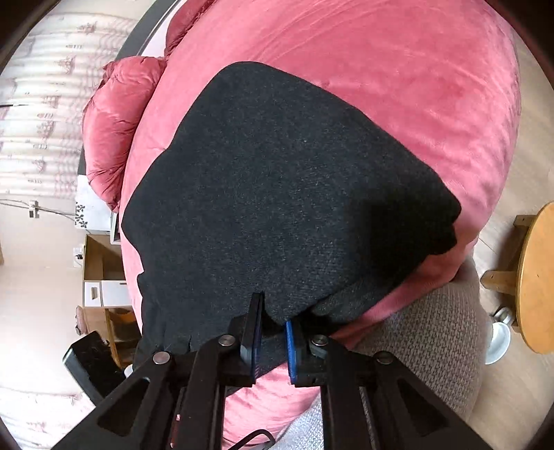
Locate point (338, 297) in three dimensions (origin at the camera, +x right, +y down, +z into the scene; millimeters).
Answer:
(34, 29, 107)

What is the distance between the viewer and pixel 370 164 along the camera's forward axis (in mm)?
101

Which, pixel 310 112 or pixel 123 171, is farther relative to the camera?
pixel 123 171

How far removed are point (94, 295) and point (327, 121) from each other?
1.96 meters

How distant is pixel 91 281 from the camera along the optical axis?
4.373ft

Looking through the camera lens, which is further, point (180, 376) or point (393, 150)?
point (393, 150)

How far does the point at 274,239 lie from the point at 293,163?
50mm

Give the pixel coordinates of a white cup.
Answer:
(498, 335)

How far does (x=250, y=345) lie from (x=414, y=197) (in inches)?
3.99

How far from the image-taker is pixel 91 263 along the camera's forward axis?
5.169ft

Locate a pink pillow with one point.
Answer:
(114, 131)

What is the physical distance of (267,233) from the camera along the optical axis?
139 millimetres

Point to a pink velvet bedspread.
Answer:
[398,69]

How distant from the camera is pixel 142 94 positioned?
70.6 centimetres

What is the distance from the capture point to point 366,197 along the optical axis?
0.332 ft

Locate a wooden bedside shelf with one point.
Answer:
(100, 277)

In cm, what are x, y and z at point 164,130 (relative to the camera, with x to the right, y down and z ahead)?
(-23.5, -24.2, 37.3)

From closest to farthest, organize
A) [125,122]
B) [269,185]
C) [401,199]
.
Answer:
1. [401,199]
2. [269,185]
3. [125,122]

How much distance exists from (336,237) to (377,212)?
1.01 inches

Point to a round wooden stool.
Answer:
[536,277]

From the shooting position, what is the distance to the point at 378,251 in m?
0.10

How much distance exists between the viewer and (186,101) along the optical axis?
11.91 inches

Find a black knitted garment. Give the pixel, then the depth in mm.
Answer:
(277, 180), 137 mm
